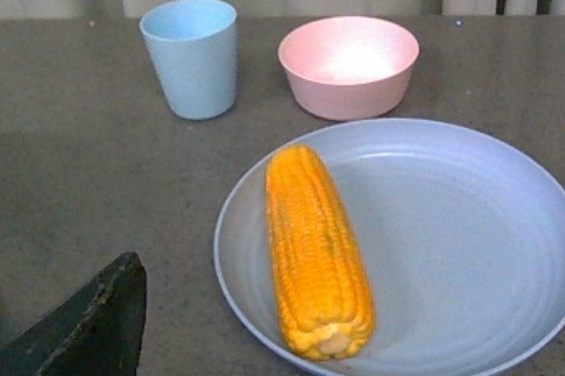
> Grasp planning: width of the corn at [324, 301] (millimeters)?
49mm
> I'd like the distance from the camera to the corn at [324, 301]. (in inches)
13.1in
